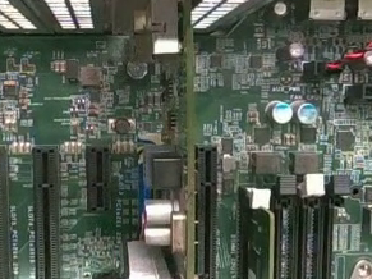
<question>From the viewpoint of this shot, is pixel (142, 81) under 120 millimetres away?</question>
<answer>no</answer>
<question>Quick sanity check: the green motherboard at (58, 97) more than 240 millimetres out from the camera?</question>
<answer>no</answer>
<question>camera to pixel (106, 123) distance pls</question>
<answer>From the lens, pixel (106, 123) is about 195 millimetres away.</answer>
